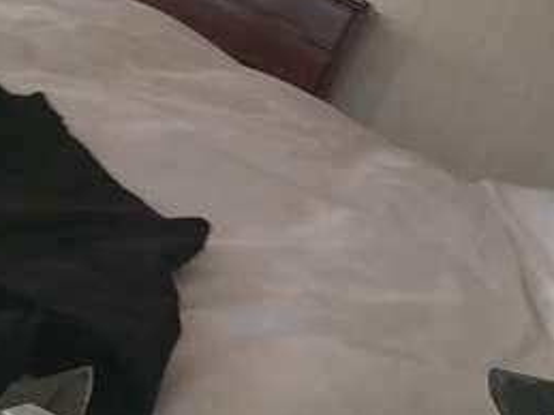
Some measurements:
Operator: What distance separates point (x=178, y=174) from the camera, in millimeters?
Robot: about 659mm
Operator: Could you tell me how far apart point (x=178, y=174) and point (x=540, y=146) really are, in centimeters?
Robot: about 307.2cm
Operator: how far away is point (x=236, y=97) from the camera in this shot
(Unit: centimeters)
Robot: about 112.2cm
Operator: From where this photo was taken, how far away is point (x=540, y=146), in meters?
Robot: about 3.492m
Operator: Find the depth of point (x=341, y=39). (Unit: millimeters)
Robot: about 3091mm
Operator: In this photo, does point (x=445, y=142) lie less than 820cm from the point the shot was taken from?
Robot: yes
